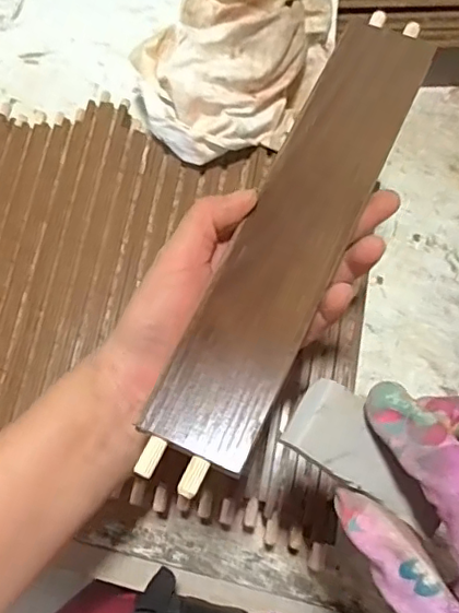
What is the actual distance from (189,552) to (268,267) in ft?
0.787

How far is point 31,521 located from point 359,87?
27.4cm

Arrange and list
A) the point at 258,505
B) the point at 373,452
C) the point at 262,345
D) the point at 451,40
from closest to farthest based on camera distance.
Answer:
the point at 373,452
the point at 262,345
the point at 258,505
the point at 451,40

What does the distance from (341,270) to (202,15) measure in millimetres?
280

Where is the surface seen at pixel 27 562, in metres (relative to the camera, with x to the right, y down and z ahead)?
(-0.094, 0.120, 0.277)

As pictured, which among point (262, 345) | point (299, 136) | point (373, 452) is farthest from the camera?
point (299, 136)

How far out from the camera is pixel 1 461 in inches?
10.94

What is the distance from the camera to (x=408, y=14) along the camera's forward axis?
0.506 meters

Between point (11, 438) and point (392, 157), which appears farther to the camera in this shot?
point (392, 157)

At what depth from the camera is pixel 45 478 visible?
0.903 feet

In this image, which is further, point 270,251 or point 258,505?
point 258,505

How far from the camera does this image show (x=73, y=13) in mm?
564

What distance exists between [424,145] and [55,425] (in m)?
0.392

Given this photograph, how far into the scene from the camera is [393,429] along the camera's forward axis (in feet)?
0.708

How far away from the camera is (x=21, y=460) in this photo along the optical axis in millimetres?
277

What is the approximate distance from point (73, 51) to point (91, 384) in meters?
0.379

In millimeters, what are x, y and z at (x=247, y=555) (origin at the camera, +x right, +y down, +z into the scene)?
(13, 176, 423)

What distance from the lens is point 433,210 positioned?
505mm

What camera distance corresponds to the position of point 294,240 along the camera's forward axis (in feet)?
0.947

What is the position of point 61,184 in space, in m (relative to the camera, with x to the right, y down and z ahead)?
(-0.126, -0.092, 0.458)

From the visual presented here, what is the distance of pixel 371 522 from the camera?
0.229 meters

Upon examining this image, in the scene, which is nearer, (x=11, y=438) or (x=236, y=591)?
(x=11, y=438)

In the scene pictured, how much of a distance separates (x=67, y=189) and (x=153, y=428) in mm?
262
